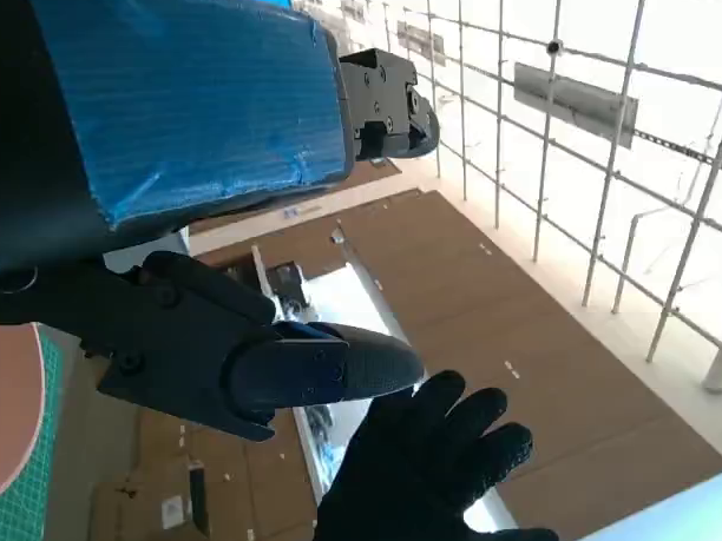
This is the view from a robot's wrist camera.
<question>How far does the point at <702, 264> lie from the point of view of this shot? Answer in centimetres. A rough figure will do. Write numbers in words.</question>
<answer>Two hundred thirty centimetres</answer>
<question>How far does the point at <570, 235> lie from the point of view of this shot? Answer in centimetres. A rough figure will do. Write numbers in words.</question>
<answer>Three hundred seven centimetres</answer>
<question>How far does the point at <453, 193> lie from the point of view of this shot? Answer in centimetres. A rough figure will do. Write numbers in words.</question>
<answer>Four hundred nine centimetres</answer>
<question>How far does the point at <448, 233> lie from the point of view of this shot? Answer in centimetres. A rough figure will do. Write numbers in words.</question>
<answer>Three hundred forty-two centimetres</answer>
